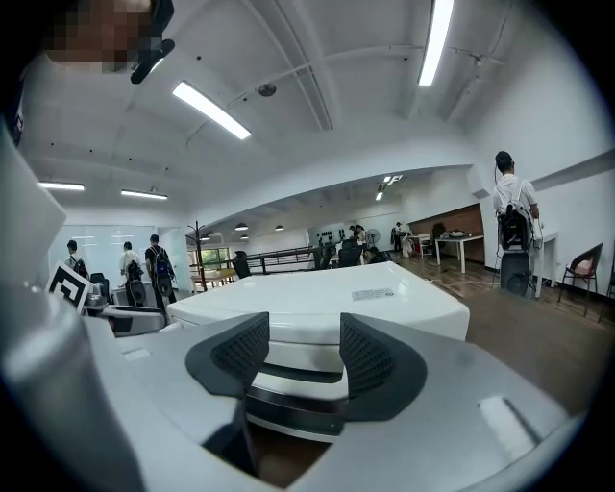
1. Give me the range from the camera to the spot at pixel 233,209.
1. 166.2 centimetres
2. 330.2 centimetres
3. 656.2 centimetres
2. 330.2 centimetres
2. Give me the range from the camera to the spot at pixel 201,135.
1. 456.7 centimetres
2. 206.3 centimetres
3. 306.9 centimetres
2. 206.3 centimetres
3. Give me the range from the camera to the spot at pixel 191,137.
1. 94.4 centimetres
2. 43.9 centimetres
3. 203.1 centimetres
3. 203.1 centimetres
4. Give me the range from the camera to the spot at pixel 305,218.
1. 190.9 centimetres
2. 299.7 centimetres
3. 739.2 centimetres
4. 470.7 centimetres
4. 470.7 centimetres
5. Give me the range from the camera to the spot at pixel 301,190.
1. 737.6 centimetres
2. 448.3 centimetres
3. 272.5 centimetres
3. 272.5 centimetres
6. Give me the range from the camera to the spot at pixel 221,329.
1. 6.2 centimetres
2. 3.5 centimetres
1. 6.2 centimetres
